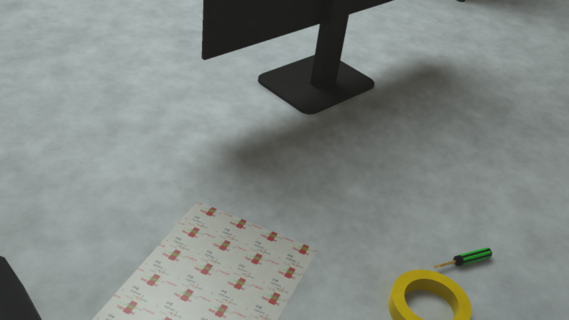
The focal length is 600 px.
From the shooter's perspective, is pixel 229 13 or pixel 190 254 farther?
pixel 229 13

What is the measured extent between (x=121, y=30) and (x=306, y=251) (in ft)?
2.532

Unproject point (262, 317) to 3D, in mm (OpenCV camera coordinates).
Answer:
(-29, 211, 802)

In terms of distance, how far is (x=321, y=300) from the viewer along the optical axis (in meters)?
0.837

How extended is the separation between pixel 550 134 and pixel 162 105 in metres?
0.797

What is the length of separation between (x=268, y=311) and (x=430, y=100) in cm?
68.3

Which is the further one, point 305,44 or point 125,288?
point 305,44

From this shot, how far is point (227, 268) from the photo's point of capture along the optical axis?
0.863 meters

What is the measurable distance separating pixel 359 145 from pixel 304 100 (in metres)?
0.162

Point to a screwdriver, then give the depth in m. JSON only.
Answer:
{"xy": [468, 258], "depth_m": 0.913}

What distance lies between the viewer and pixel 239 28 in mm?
1047

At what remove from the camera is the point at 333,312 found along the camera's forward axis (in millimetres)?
823

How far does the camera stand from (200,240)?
2.949 ft

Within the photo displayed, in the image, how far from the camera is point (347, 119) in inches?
47.37

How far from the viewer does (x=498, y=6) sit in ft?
5.809

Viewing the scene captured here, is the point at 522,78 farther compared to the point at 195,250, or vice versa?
the point at 522,78

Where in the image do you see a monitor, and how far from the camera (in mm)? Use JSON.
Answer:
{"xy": [282, 19], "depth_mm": 1110}

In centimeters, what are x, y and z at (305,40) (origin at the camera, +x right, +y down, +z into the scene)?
(5.0, -29.1, 145.7)

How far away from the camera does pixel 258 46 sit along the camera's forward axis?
1.407 meters
